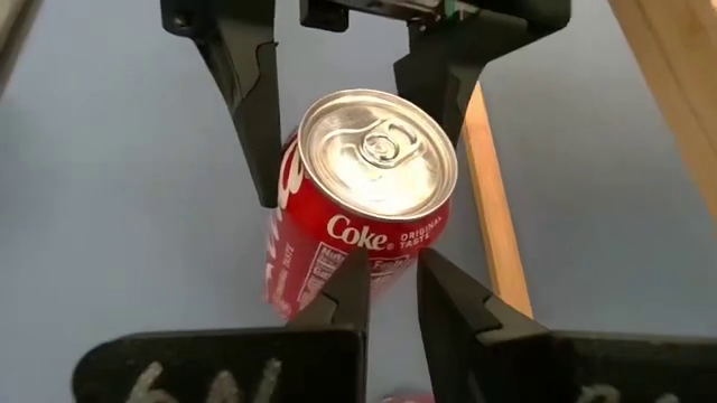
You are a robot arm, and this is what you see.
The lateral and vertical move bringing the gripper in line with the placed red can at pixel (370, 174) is 9 mm to the left and 28 mm up.
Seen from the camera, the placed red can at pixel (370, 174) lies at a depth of 100 mm.
